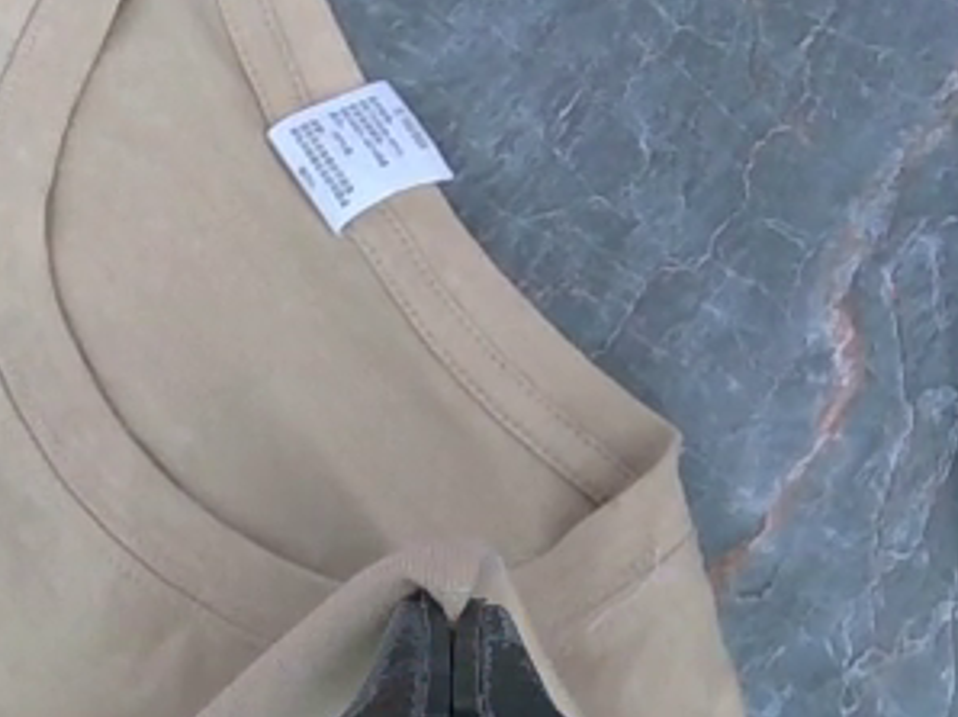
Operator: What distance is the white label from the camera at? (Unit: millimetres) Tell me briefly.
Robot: The white label has a depth from the camera of 272 mm.
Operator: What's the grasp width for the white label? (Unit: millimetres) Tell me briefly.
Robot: The true width of the white label is 30 mm.
